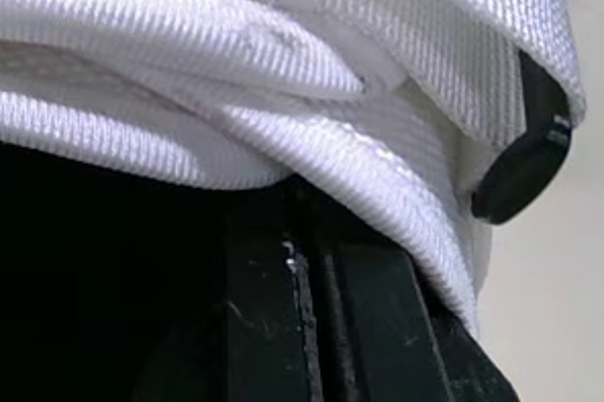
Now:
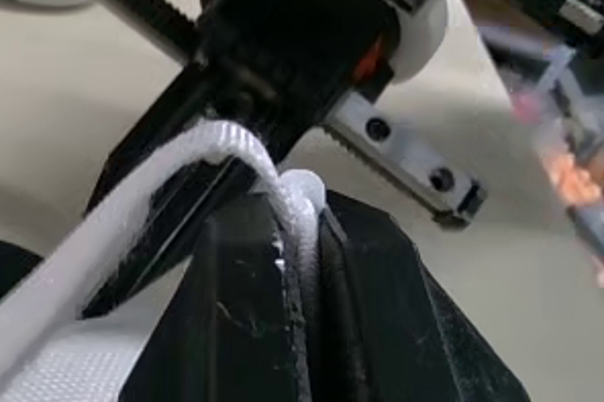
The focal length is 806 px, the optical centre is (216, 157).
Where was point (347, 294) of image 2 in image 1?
on the gripper
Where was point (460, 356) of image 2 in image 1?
on the gripper
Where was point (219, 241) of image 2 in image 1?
on the gripper
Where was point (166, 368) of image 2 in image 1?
on the gripper
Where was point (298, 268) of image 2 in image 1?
on the gripper
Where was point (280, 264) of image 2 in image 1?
on the gripper
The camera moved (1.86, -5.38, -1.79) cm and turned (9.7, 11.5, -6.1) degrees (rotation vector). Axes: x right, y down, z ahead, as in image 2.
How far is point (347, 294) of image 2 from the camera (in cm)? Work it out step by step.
Same point in image 1: it moves with the camera, so can't triangulate
Estimated depth ~ 7.1 cm
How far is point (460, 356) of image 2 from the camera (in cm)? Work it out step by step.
Same point in image 1: it moves with the camera, so can't triangulate
Estimated depth ~ 6.7 cm
